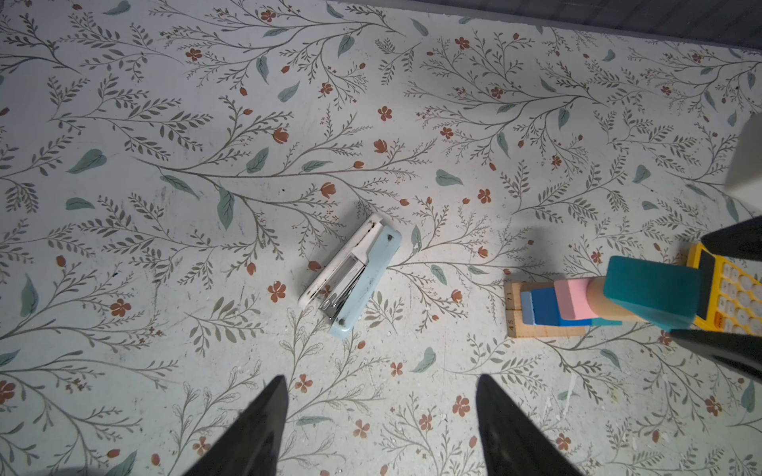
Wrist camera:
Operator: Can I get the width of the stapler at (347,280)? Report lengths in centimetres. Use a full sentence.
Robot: The width of the stapler at (347,280) is 4.5 centimetres.
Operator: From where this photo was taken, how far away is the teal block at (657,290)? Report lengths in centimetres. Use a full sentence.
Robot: Measured from the camera, the teal block at (657,290) is 16.4 centimetres away.
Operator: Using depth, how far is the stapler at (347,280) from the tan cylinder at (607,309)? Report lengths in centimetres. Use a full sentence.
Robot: The straight-line distance between the stapler at (347,280) and the tan cylinder at (607,309) is 19.7 centimetres.
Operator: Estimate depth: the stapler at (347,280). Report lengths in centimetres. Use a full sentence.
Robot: Relative to the camera, the stapler at (347,280) sits at a depth of 23.2 centimetres.
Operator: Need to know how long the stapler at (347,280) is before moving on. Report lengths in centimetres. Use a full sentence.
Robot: In real life, the stapler at (347,280) is about 9.3 centimetres long.
